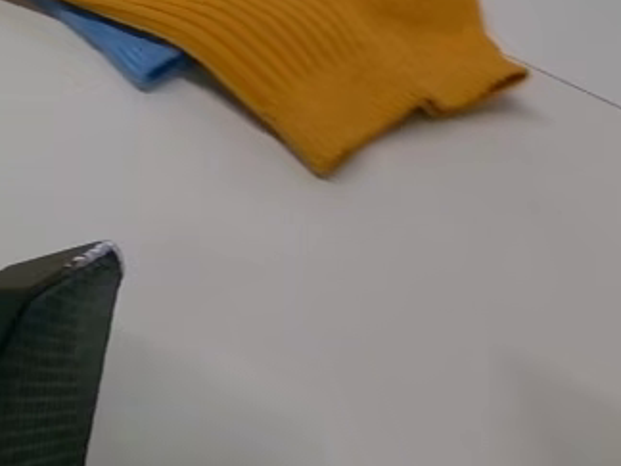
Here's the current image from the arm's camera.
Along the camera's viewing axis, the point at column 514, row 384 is 13.4 cm out.
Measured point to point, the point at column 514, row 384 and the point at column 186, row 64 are 10.5 cm apart.
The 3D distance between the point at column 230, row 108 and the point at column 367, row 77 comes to 3.3 cm.
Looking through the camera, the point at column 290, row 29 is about 17.7 cm away.
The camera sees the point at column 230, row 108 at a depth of 17.5 cm.
